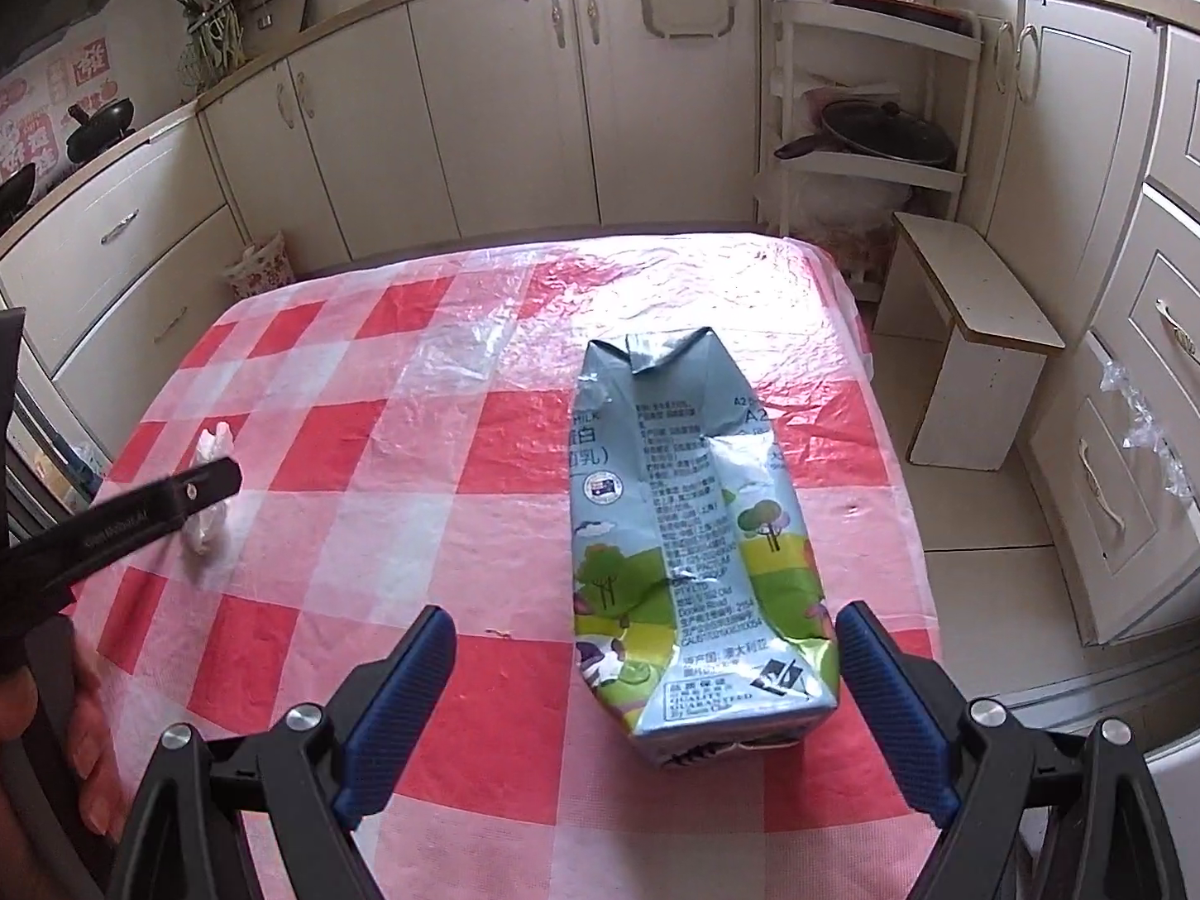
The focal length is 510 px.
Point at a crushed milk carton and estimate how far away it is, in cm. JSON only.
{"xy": [691, 550], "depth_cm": 12.6}
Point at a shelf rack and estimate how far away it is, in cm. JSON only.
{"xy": [880, 170], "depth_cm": 72.7}
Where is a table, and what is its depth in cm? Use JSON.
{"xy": [447, 451], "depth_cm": 20.4}
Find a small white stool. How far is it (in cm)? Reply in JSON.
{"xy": [977, 335], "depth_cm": 51.5}
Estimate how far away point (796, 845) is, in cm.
10.4
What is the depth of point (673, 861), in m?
0.105
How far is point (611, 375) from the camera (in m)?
0.154
